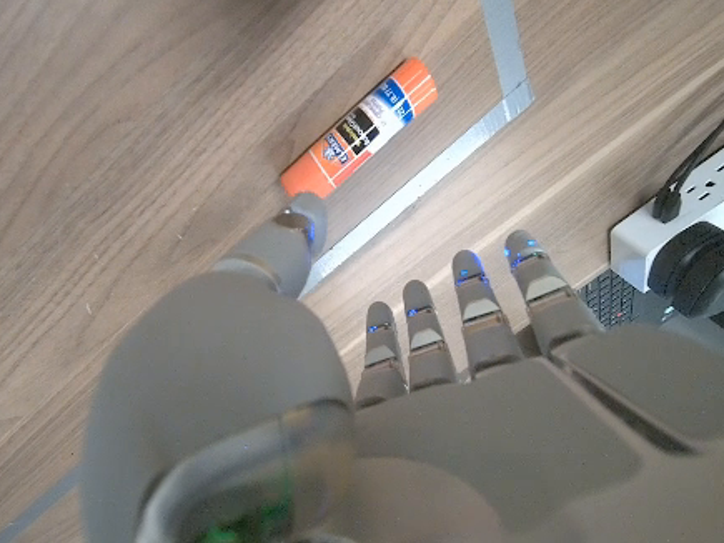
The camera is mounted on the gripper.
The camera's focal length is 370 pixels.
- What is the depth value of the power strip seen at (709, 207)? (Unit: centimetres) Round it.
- 38 cm
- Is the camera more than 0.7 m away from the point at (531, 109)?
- no
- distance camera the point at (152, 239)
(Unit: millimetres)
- 233 mm
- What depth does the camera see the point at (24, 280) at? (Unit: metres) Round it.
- 0.22 m
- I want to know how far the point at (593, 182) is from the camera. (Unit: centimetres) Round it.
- 37 cm
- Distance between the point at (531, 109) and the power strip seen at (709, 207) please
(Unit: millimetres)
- 226 mm
